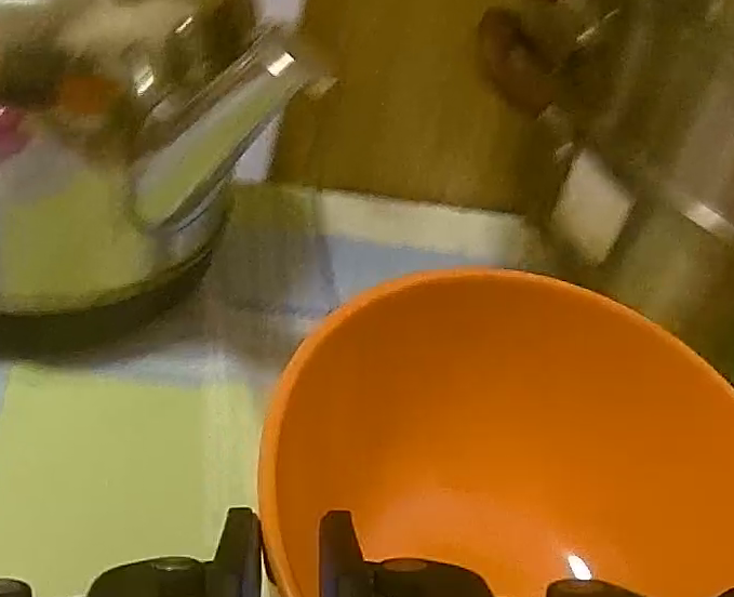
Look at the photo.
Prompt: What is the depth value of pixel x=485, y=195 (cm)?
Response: 58.2 cm

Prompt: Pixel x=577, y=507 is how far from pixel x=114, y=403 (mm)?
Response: 225 mm

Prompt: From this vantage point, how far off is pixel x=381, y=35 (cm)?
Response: 49.6 cm

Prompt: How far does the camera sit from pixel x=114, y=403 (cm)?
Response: 36.2 cm

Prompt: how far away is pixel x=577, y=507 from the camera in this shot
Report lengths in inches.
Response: 9.0 in

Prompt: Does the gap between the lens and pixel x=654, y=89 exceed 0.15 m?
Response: Yes

